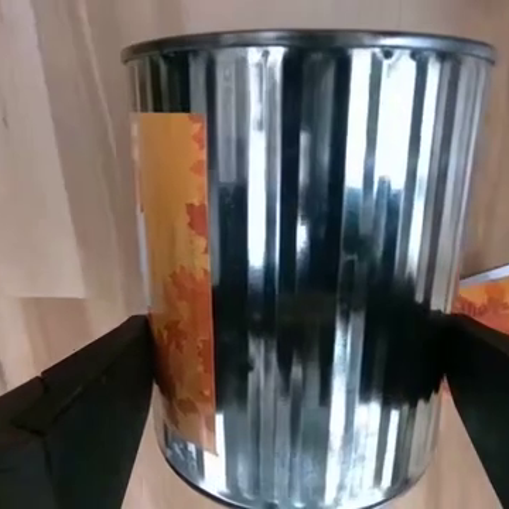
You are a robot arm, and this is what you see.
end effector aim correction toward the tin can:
0.4 cm to the left, then 3.0 cm up
